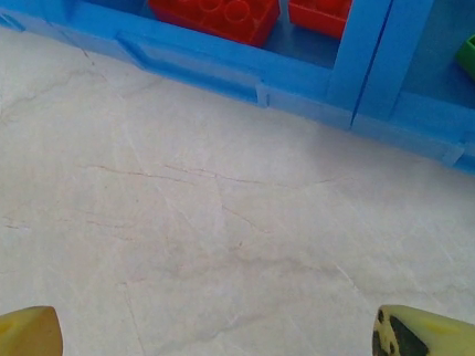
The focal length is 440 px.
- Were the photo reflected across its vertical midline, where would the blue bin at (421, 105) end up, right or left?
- left
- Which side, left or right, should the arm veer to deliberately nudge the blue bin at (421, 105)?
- right
